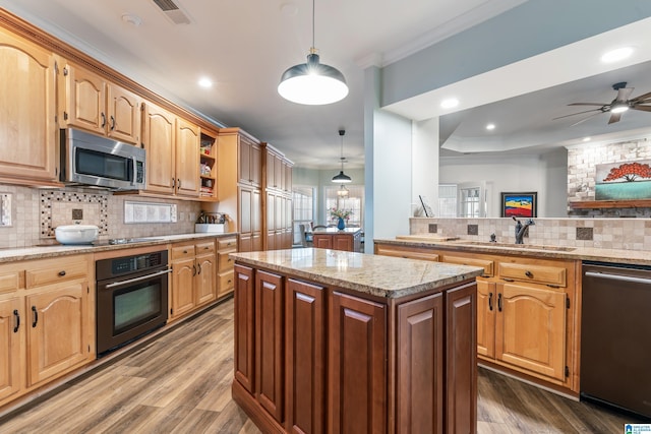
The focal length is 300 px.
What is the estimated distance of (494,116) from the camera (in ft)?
9.96

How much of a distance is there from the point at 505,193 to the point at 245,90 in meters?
3.11

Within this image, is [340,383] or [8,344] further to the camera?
[8,344]

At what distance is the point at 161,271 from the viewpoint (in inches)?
116

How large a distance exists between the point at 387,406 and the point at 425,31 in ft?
8.92

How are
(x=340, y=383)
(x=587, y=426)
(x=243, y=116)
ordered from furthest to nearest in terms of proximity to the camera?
(x=243, y=116)
(x=587, y=426)
(x=340, y=383)

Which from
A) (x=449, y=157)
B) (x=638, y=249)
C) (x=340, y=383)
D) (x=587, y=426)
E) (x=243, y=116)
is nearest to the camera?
(x=340, y=383)

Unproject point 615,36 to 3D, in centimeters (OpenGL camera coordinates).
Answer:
(175, 109, -183)

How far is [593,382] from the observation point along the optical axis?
72.7 inches

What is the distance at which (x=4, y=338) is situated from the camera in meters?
1.74

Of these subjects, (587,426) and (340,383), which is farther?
(587,426)

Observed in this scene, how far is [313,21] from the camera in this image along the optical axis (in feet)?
7.79

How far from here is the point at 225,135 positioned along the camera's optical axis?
4.41 meters

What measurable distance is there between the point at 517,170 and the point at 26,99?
396cm

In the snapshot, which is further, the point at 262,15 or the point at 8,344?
the point at 262,15

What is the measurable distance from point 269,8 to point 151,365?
9.52 feet

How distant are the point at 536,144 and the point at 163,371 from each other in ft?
12.3

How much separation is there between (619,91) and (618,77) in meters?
0.13

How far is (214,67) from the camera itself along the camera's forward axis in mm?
3121

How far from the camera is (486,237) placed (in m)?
2.88

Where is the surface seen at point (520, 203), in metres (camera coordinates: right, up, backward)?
(1.78, 0.12, -2.78)

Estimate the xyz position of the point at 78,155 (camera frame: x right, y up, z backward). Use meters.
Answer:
(-1.91, 0.48, -2.34)

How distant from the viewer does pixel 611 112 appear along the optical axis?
2377 millimetres
